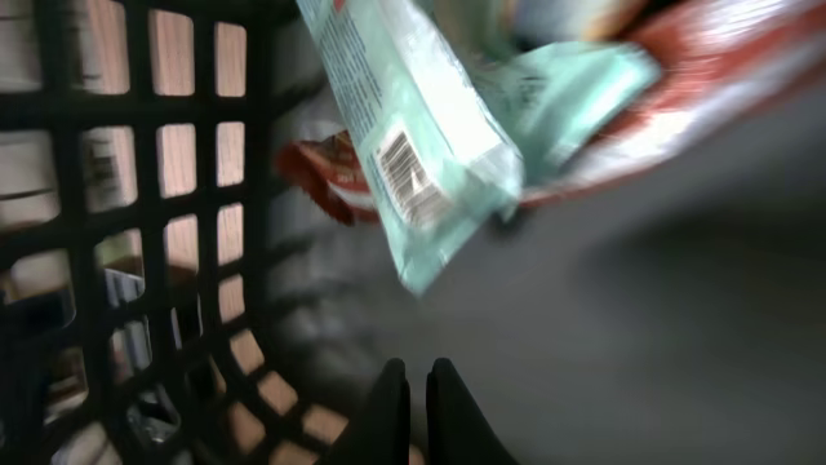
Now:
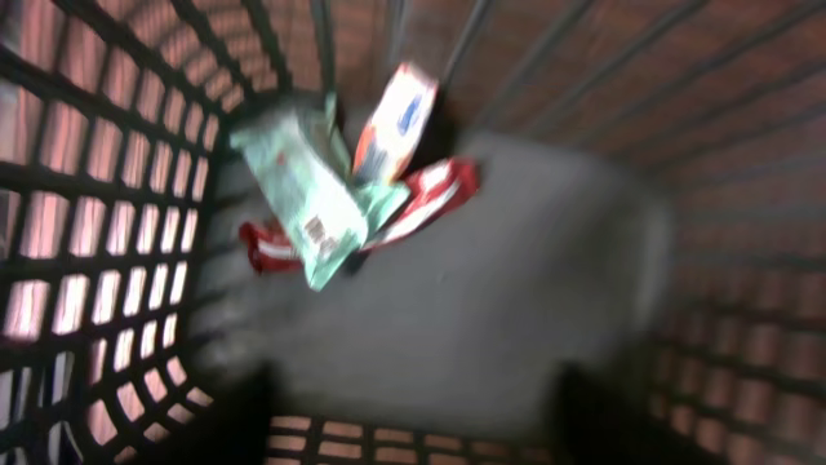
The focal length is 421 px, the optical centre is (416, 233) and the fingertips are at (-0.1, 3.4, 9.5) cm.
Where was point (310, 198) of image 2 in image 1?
[390, 93]
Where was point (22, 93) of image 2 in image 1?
out of view
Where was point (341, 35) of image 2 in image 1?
out of view
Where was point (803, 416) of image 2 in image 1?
out of view
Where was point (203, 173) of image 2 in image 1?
[235, 52]
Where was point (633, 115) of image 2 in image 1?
out of view
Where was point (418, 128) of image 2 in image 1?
out of view
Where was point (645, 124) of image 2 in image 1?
out of view
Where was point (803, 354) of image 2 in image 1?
out of view
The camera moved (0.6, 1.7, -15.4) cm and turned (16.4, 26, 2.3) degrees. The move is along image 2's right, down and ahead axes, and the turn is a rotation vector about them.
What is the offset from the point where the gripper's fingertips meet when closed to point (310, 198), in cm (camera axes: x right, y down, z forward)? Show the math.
Match in image 1: (390, 93)
Lens distortion: small
Corrected for the turn = (390, 93) rotated by (-16.4, -26, -2.3) degrees = (180, 215)
Disparity in x = 180 - 310 = -130 px
Pixels from centre = 180 - 416 = -236 px
Depth = (focal length * move right - pixels from centre * move ahead) / disparity = (421 * 0.6 - (-236) * (-15.4)) / (-130) = (252.6 - 3634.4) / (-130) = -3381.8 / (-130) = 26.0 cm
Right of the camera = (x - centre x) * depth / focal length = (310 - 416) * 26.0 / 421 = -6.5 cm
Down from the camera = (y - centre y) * depth / focal length = (198 - 233) * 26.0 / 421 = -2.2 cm
Offset = (right, down, depth) - fingertips = (-6.5, -2.2, 26.0) - (-0.1, 3.4, 9.5) = (-6.4, -5.6, 16.5) cm
Between the fingers? no
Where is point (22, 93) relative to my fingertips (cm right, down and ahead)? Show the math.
Match in image 1: out of view, so can't triangulate
Depth: about 14.4 cm
Right of the camera: about -13.7 cm
Down from the camera: about -4.8 cm
Offset = (right, down, depth) - fingertips = (-13.7, -4.8, 14.4) - (-0.1, 3.4, 9.5) = (-13.6, -8.2, 4.9) cm
Between the fingers? no
